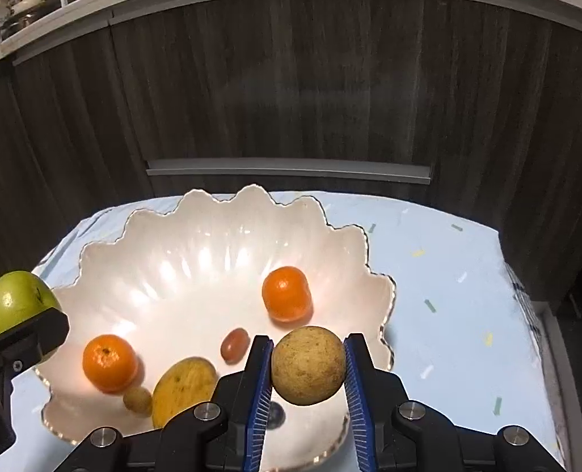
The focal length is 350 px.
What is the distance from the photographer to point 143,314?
30.9 centimetres

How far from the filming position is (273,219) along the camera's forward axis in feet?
1.108

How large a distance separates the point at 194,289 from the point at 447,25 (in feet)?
1.666

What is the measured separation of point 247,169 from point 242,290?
382mm

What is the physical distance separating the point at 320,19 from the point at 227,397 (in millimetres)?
544

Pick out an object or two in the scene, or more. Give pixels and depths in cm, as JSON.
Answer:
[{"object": "tan round fruit", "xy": [308, 365], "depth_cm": 10.2}]

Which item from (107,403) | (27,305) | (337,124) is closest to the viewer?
(27,305)

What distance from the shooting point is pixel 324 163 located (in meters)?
0.631

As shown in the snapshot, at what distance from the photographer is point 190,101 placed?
601mm

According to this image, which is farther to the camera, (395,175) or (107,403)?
(395,175)

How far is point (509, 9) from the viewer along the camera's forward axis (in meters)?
0.376

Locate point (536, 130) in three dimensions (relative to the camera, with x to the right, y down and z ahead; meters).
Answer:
(0.426, -0.193, 0.485)

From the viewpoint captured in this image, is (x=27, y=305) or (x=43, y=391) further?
(x=43, y=391)

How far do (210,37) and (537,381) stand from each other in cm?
63.9

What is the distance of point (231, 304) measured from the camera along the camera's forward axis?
0.316 meters

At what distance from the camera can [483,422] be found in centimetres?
20.1

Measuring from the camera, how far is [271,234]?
33.7 centimetres

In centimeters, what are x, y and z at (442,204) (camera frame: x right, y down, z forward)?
(29.1, -6.3, 63.2)
